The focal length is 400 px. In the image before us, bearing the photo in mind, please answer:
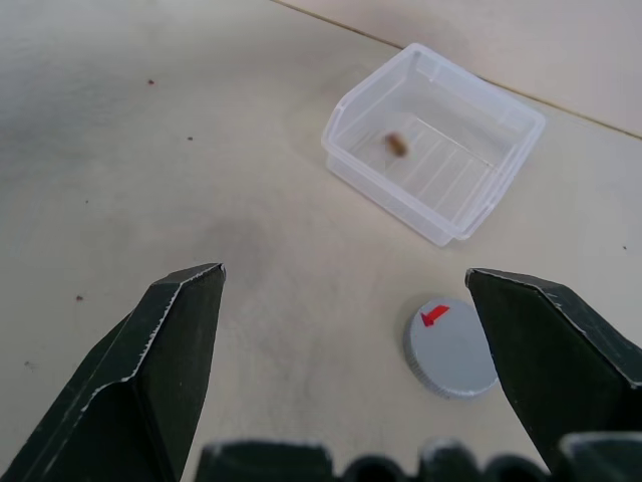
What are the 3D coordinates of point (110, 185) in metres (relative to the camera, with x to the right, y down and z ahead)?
(-0.110, -0.030, 0.210)

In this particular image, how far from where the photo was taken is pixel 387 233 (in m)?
0.229

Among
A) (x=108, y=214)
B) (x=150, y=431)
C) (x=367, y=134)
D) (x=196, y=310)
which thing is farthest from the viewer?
(x=367, y=134)

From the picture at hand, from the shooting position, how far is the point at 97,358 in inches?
2.39

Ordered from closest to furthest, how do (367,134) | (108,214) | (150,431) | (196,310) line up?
(150,431)
(196,310)
(108,214)
(367,134)

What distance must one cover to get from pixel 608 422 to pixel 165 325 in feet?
0.234

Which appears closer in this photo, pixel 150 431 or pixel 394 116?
pixel 150 431

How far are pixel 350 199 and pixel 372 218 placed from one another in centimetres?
1.8

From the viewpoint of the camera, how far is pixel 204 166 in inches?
9.05

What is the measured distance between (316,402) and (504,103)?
0.217 m

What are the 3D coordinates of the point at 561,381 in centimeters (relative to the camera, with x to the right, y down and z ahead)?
(4.3, 2.5, 6.8)

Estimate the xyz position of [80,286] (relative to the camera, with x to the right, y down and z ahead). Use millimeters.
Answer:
(-107, 21, 177)

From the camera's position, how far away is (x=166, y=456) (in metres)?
0.064

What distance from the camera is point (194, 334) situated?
0.079 meters

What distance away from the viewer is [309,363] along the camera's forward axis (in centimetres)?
18.0

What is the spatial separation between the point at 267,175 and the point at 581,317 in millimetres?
191

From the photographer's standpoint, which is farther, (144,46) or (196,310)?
(144,46)

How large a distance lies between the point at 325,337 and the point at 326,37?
25.4 cm

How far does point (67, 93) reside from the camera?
0.240 meters

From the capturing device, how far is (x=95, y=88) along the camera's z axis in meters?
0.246

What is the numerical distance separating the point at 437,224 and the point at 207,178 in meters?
0.133

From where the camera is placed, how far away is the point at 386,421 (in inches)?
6.77
